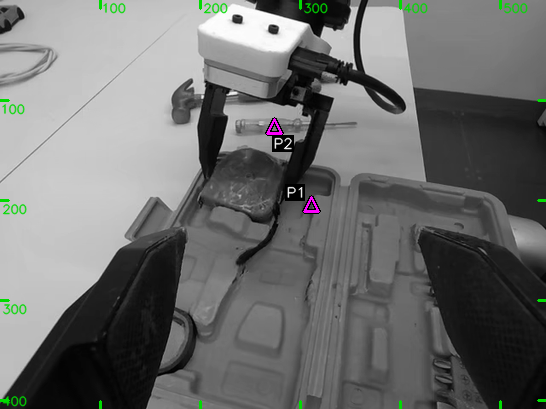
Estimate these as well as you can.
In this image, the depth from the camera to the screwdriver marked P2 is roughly 355 millimetres.
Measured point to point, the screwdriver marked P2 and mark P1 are 124 millimetres apart.
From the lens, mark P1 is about 267 millimetres away.
